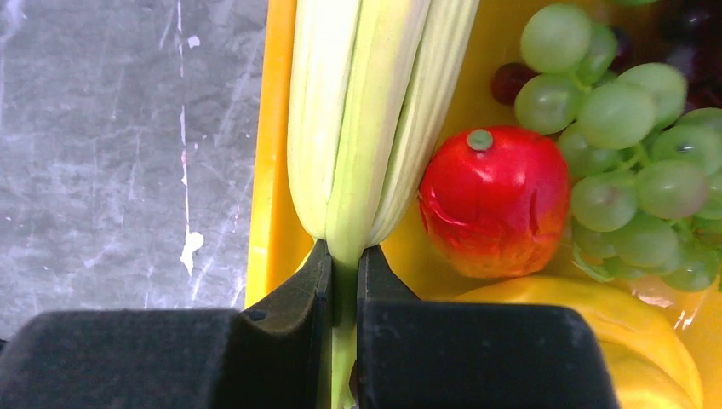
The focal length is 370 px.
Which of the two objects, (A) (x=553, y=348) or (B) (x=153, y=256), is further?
(B) (x=153, y=256)

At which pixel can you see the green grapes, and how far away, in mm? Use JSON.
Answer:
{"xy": [630, 128], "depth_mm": 120}

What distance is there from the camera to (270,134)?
0.155 m

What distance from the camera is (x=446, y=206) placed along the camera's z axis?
0.121 meters

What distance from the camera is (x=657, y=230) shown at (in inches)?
5.11

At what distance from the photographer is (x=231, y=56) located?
0.210m

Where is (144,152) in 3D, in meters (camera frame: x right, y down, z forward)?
(-0.145, -0.032, 0.238)

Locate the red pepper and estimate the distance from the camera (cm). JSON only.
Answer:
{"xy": [494, 200], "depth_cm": 11.5}

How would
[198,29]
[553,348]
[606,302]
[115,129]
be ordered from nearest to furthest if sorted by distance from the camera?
[553,348]
[606,302]
[198,29]
[115,129]

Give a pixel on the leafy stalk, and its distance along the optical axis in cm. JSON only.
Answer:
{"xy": [366, 102], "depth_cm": 10.3}

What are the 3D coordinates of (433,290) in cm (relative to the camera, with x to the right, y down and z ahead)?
(3.7, 5.0, 20.9)

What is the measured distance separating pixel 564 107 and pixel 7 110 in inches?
13.24

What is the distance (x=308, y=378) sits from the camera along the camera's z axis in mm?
62

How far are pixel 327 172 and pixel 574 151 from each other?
3.61 inches

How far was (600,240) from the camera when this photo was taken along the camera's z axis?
144mm

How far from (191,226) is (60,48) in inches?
5.30

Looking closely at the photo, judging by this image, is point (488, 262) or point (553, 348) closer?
point (553, 348)

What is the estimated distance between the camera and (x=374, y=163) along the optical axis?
0.112m

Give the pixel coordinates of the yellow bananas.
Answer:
(596, 328)

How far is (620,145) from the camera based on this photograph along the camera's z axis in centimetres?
12.5

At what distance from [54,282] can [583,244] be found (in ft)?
1.189
